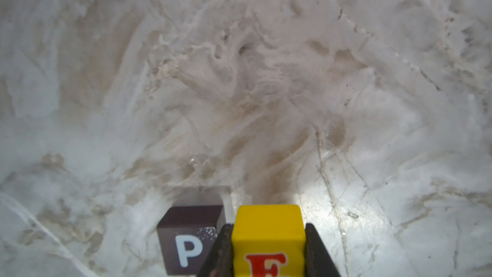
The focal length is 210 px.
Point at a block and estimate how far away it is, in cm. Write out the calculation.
Position in the image: (267, 236)
Edge pixels: (233, 250), (304, 250)
Apparent span = 304 - 233 = 71 px
Physical span: about 2.7 cm
Depth = focal length * physical span / apparent span = 210 * 2.7 / 71 = 8.0 cm
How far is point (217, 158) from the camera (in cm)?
10.9
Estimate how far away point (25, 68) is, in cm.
10.2
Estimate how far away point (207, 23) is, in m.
0.094
